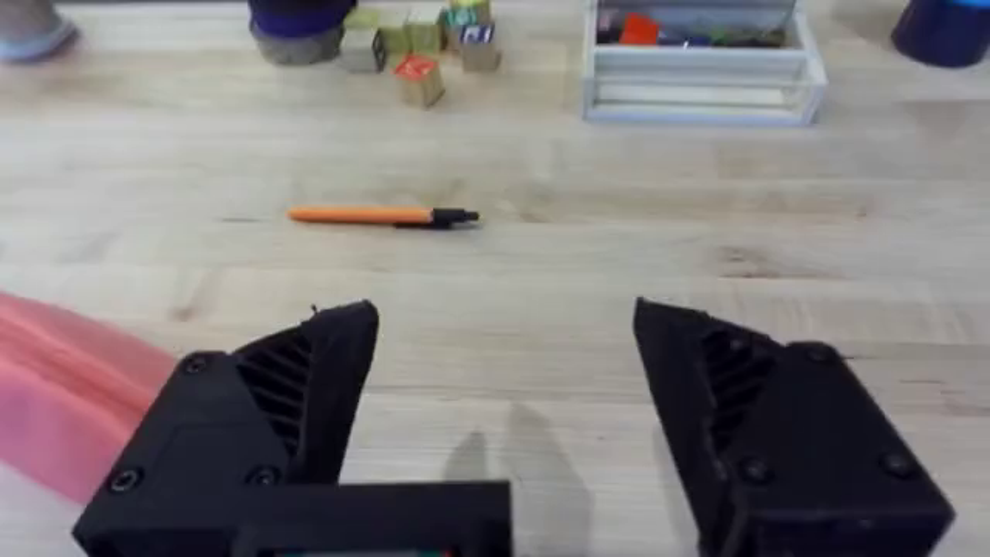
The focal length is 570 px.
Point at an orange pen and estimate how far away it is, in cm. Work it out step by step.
Location: (381, 217)
Endpoints: (288, 216), (478, 218)
Size in the image = sqrt((478 - 288)**2 + (218 - 216)**2) = 190 px
Physical size ~ 14.6 cm
Distance from the camera = focal length * physical size / size in the image = 570 * 14.6 / 190 = 43.8 cm
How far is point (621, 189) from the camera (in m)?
0.429
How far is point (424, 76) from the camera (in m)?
0.475
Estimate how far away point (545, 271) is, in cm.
38.9
